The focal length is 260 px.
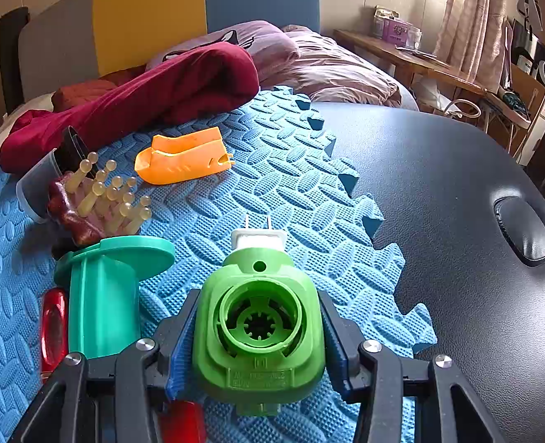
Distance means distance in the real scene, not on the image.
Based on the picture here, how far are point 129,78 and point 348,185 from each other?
2.377ft

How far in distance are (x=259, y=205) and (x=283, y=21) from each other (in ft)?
2.580

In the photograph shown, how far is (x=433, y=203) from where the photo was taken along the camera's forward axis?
0.621 ft

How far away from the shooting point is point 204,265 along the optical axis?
0.448 ft

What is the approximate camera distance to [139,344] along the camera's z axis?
0.071 meters

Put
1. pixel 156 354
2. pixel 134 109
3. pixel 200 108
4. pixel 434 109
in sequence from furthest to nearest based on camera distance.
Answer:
pixel 434 109 > pixel 200 108 > pixel 134 109 > pixel 156 354

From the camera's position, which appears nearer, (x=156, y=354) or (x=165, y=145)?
(x=156, y=354)

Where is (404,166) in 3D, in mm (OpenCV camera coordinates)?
(130, -54, 222)

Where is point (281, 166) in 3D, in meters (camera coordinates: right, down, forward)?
(0.007, -0.043, 0.196)

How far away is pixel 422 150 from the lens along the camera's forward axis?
253 mm

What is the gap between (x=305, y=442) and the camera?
80mm

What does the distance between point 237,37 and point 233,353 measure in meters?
0.649

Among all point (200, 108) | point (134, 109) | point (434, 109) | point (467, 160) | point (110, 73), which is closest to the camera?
point (134, 109)

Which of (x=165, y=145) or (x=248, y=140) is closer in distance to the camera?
(x=165, y=145)

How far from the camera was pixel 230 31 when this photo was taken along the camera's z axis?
52.5 centimetres

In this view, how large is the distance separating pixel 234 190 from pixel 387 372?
146mm

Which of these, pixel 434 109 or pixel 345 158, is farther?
pixel 434 109

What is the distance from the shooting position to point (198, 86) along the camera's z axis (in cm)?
19.9

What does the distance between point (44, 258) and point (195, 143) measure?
5.59 inches

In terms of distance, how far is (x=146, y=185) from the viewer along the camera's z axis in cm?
17.4

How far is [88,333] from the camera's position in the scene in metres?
0.073

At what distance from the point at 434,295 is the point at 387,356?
0.091 m

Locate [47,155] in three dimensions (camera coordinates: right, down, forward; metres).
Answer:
(-0.162, -0.050, 0.126)
